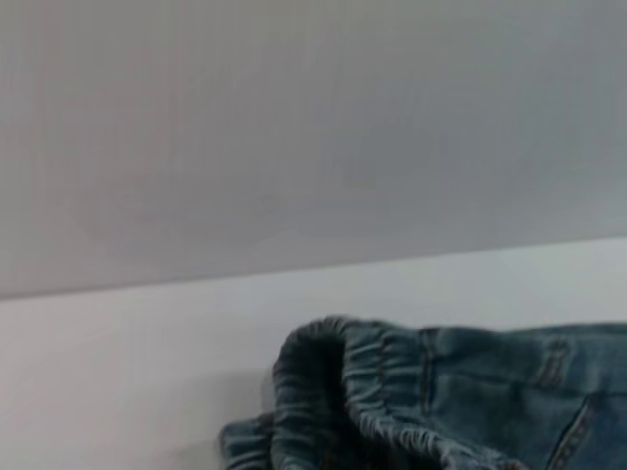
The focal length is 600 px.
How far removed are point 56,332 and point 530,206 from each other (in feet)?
0.942

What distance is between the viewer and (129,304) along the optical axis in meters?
0.321

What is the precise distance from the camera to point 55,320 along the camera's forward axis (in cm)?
30.8

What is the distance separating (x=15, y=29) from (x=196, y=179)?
0.103m

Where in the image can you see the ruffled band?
[362,383]

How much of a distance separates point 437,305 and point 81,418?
0.646ft

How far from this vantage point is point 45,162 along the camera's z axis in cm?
27.2

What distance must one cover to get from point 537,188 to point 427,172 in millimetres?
83

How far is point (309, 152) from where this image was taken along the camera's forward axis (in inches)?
12.02

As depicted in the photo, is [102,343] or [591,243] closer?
[102,343]

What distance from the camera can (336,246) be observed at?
0.353m

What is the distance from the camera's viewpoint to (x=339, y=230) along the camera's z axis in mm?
347

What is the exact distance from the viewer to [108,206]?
0.297 meters

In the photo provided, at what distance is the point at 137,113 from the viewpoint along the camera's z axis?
265 mm

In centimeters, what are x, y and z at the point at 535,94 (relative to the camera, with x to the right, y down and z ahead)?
(12.1, -7.6, 32.0)

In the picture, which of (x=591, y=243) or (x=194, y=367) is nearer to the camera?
(x=194, y=367)

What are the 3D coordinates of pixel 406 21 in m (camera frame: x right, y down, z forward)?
(0.044, -0.098, 0.270)
